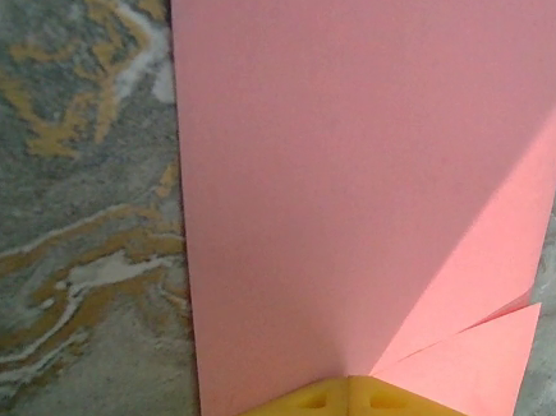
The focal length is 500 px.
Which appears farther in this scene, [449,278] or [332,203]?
[449,278]

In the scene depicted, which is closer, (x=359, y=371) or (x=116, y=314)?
(x=116, y=314)

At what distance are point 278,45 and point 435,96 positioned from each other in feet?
0.118

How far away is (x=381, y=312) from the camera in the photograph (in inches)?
3.67

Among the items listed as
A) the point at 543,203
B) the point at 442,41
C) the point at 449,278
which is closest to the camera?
the point at 442,41

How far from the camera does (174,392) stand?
0.068 metres

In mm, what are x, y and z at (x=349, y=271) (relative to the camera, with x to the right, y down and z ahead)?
(12, 11, 84)

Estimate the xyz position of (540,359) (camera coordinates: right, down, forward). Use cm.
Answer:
(9.3, 5.4, 16.7)

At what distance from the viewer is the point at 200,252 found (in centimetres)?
6.5

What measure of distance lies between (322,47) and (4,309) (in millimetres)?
49

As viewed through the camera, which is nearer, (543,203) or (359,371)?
(359,371)

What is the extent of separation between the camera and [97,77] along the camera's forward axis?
0.052 meters

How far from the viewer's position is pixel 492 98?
0.327 ft

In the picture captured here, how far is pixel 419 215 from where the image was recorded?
0.305ft

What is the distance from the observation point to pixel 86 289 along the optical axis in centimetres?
5.7

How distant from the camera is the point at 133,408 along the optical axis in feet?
0.212

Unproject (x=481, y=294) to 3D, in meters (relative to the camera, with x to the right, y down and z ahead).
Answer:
(0.050, 0.021, 0.119)

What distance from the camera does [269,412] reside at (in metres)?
0.076

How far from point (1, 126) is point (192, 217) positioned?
0.074ft

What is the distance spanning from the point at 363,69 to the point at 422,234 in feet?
0.120

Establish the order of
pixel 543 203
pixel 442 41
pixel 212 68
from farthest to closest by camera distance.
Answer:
pixel 543 203 > pixel 442 41 > pixel 212 68

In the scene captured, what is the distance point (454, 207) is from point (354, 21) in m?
0.047
